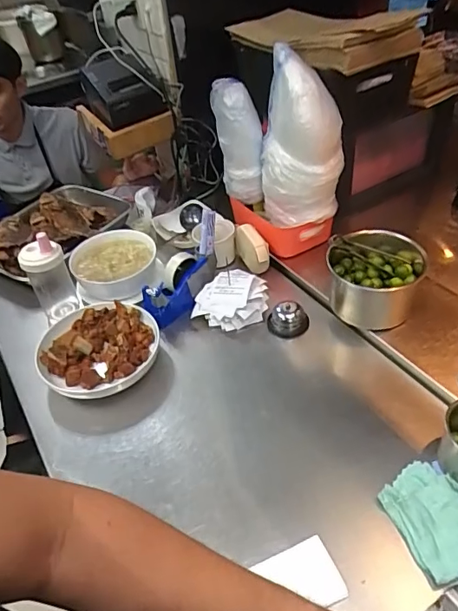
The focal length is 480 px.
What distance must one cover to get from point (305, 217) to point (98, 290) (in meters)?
0.465

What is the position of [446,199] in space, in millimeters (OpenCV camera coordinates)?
(533, -261, 1190)

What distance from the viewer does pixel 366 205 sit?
4.024ft

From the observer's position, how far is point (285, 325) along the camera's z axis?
0.946m

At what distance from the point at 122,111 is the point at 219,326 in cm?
56.5

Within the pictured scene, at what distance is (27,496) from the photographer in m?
0.378

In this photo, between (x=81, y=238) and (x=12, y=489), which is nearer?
(x=12, y=489)

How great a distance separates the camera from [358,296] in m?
0.855

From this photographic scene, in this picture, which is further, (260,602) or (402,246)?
(402,246)

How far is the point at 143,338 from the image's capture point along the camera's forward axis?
926mm

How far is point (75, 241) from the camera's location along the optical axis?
1.146 meters

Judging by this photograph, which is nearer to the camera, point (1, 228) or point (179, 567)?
point (179, 567)

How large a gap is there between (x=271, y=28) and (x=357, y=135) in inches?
13.46

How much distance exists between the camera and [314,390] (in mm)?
877

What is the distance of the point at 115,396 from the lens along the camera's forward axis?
0.879 m

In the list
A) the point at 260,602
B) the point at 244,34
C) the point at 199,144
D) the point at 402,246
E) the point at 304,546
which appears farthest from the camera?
the point at 199,144

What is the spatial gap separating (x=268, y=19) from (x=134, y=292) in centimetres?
70.4

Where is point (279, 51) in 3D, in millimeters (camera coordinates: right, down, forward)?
(93, -466, 890)

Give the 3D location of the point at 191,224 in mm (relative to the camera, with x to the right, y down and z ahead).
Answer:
(-95, -203, 1215)

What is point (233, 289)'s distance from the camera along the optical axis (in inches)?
38.34

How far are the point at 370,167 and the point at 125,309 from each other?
0.698 metres

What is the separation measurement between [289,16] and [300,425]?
3.025ft

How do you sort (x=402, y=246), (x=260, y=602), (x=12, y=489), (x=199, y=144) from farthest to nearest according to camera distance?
(x=199, y=144), (x=402, y=246), (x=260, y=602), (x=12, y=489)
